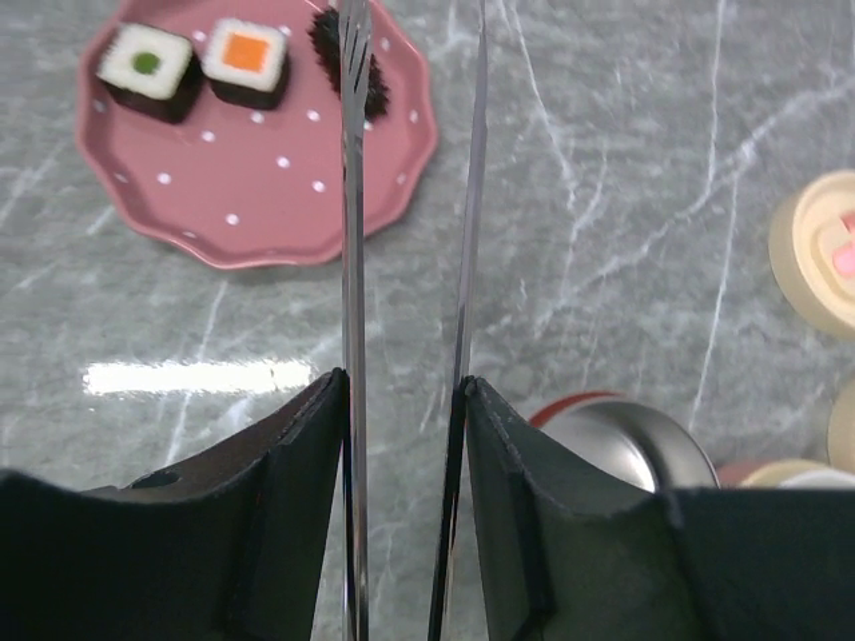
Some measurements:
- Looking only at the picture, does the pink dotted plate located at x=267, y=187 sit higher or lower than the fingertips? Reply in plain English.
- The pink dotted plate located at x=267, y=187 is higher in the picture.
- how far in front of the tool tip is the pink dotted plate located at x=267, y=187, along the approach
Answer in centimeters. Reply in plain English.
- Along where the gripper points, the separation between its tips and the pink dotted plate located at x=267, y=187 is 16.7 cm.
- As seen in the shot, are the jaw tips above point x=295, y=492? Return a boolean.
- True.
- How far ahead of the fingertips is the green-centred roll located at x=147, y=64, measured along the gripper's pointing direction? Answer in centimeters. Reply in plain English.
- The forward distance from the fingertips along the gripper's pointing direction to the green-centred roll located at x=147, y=64 is 20.0 cm.
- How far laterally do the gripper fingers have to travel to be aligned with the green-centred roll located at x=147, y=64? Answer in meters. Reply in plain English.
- The left-right offset of the green-centred roll located at x=147, y=64 with respect to the end effector is 0.146 m left.
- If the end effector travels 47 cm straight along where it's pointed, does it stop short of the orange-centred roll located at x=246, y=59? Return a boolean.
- false
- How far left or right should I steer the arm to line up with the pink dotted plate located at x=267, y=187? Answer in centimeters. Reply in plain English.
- The side-to-side move that centers the gripper on the pink dotted plate located at x=267, y=187 is 8.6 cm left.
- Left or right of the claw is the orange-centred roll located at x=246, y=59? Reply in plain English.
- Horizontally, the orange-centred roll located at x=246, y=59 is offset from the gripper to the left.
